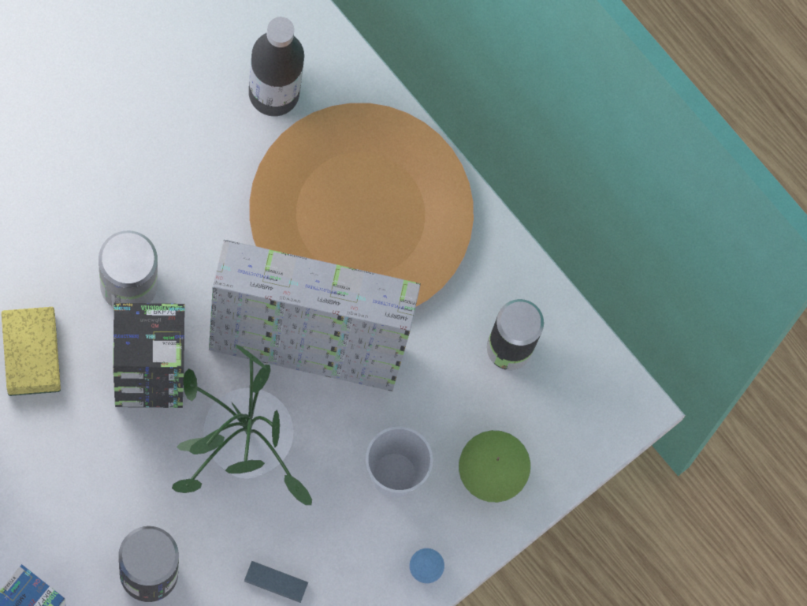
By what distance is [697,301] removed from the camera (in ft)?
13.669

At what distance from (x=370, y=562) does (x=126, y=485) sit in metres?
0.290

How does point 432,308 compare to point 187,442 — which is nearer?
point 187,442

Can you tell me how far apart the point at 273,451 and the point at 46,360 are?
33.2 centimetres

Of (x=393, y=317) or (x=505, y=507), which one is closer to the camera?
(x=393, y=317)

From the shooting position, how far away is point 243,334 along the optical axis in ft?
13.106

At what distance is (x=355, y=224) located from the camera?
13.617 feet

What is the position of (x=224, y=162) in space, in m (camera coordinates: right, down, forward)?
(-0.207, -0.163, 4.162)

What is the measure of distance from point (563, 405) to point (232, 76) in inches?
21.48

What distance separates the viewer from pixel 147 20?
165.25 inches

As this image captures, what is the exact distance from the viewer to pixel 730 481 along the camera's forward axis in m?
4.775

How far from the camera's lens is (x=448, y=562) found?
13.341 ft

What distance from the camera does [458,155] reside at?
4183 millimetres

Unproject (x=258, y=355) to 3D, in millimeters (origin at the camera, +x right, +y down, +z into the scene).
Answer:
(-165, 60, 4079)

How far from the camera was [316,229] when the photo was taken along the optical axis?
163.22 inches

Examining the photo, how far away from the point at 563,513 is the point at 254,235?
1.560 feet
